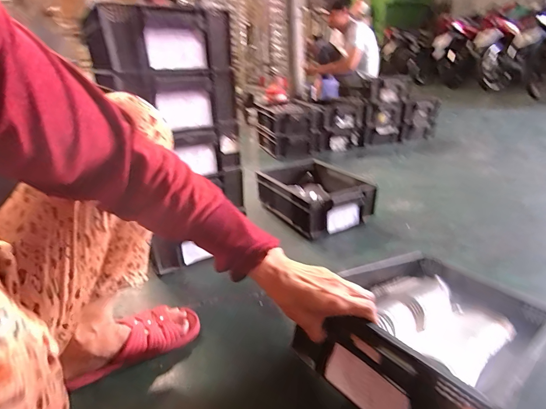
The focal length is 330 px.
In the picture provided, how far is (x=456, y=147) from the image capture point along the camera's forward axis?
1.80 metres

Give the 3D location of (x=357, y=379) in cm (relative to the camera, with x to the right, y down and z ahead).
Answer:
(10.2, 21.1, 38.5)

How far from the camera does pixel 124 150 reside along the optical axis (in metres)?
0.33

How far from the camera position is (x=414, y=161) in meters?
1.61

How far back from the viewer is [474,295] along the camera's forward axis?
56.4cm

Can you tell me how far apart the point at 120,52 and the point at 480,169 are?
1.52m

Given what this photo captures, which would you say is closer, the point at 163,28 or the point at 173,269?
the point at 163,28

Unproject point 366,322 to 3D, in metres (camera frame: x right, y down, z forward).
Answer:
(0.105, 0.133, 0.362)

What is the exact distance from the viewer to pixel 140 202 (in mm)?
354

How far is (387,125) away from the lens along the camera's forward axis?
1830 millimetres

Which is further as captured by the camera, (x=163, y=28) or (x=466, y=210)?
(x=466, y=210)

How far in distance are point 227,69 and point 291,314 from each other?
536mm

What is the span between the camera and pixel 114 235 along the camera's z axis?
0.47 m

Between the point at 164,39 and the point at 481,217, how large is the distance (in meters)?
1.00

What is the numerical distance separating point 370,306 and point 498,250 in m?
0.69

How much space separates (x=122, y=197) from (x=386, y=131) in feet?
5.72

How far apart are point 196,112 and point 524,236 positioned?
93.2 centimetres

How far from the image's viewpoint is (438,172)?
144.6 centimetres

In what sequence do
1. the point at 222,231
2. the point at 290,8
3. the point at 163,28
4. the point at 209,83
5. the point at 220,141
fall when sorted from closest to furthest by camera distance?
the point at 222,231, the point at 163,28, the point at 209,83, the point at 220,141, the point at 290,8

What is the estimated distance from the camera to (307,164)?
1235mm

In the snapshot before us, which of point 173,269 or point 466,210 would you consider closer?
point 173,269

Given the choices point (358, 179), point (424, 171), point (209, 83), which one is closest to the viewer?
point (209, 83)

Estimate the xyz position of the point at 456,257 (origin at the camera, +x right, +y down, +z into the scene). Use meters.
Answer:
(0.481, 0.139, 0.843)
